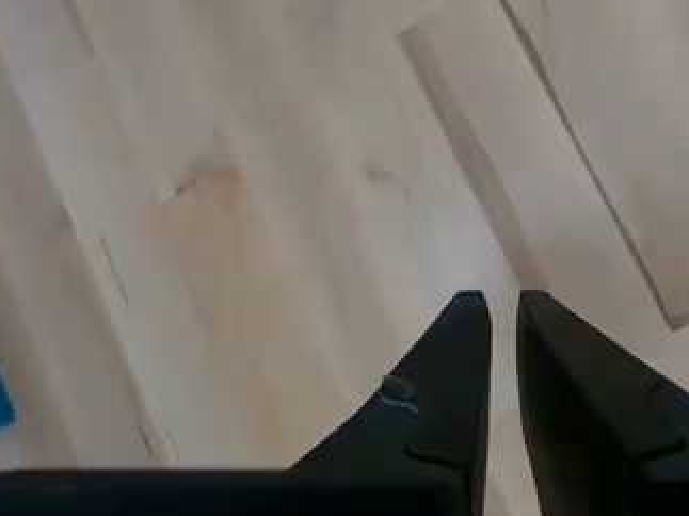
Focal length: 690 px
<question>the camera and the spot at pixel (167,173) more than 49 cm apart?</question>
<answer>No</answer>
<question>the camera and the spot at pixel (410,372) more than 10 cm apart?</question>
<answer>No</answer>
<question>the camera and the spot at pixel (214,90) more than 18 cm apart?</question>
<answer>Yes</answer>
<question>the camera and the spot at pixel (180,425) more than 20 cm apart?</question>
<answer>Yes</answer>
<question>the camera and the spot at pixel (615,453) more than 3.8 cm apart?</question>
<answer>Yes</answer>
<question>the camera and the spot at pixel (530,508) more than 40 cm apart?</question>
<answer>No</answer>
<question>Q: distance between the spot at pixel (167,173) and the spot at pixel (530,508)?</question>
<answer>21.1 cm</answer>
